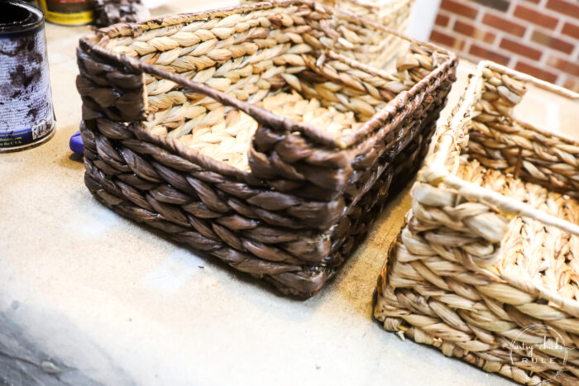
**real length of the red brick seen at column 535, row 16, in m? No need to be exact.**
0.2 m

